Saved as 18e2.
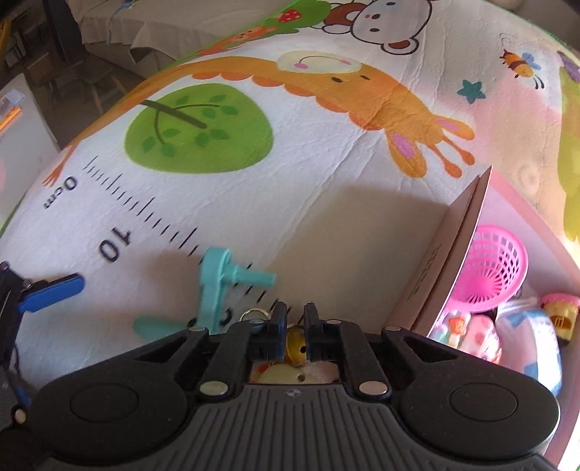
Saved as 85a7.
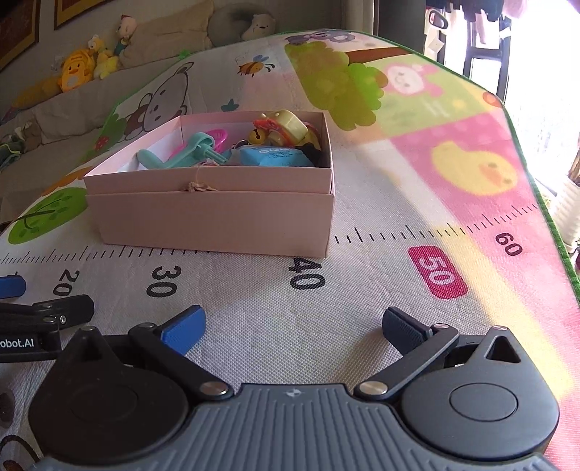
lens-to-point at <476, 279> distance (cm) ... 18
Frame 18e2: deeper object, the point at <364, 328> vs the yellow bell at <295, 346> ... point at <364, 328>
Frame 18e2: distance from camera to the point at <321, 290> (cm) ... 18
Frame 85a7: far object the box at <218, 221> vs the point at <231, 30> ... point at <231, 30>
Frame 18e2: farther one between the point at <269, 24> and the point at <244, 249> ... point at <269, 24>
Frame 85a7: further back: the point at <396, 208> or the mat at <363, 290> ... point at <396, 208>
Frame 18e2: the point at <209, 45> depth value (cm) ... 49
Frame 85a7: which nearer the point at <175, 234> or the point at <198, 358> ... point at <198, 358>
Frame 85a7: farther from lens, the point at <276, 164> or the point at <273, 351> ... point at <276, 164>
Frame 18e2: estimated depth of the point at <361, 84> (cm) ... 31
